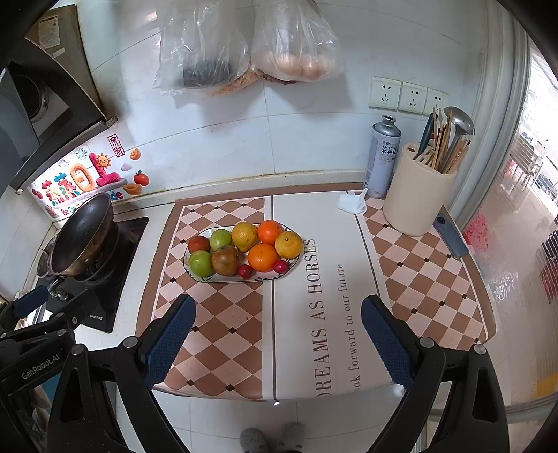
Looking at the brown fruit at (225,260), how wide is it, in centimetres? Approximately 5.7 centimetres
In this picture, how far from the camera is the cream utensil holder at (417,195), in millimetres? Approximately 404 millimetres
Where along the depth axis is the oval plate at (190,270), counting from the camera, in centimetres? Approximately 46.1 centimetres
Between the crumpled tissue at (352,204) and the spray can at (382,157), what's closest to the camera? The spray can
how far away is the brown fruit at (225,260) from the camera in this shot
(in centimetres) Approximately 42.7 centimetres
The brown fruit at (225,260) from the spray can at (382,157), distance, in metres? Approximately 0.455 metres
